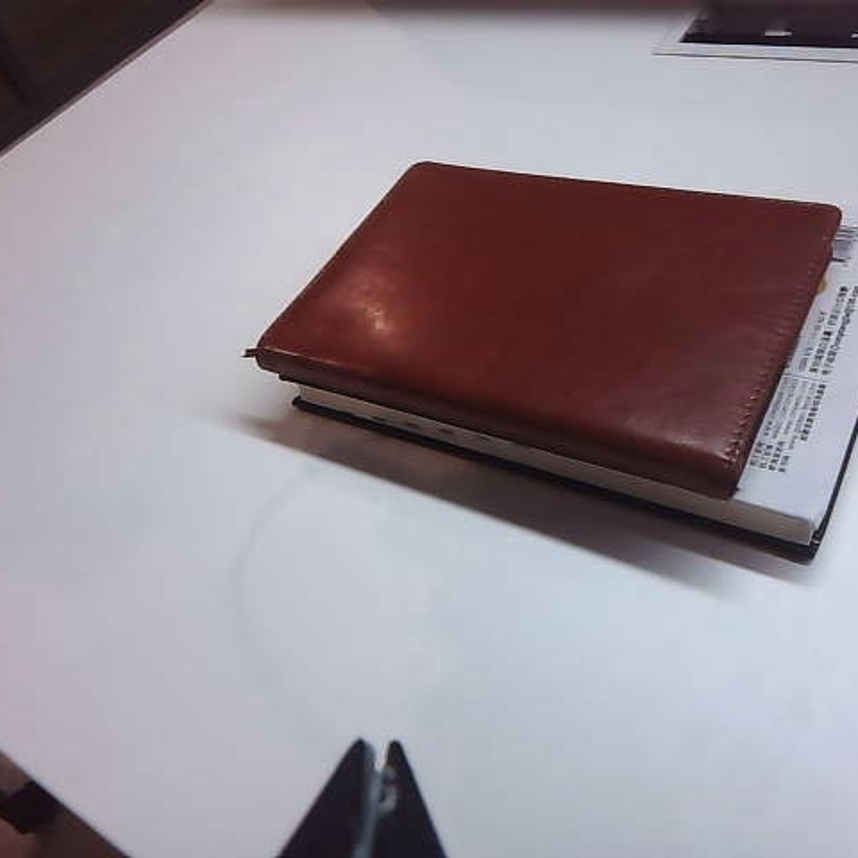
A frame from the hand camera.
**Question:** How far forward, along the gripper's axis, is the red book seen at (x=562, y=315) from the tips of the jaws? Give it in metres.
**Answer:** 0.249

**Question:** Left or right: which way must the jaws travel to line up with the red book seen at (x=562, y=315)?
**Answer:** right

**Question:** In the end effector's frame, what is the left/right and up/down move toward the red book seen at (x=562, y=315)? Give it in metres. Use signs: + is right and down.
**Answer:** (0.051, 0.054)

